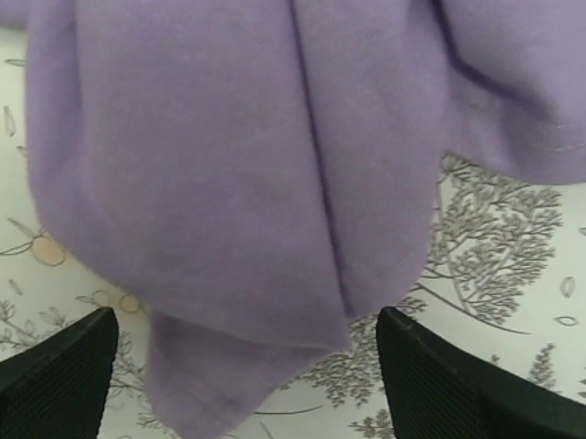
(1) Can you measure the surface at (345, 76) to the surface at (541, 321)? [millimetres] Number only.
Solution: 109
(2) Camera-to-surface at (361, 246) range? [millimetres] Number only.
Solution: 143
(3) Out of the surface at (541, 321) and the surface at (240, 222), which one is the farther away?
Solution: surface at (541, 321)
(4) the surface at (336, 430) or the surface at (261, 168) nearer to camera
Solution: surface at (261, 168)
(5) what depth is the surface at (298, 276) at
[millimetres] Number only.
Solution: 138
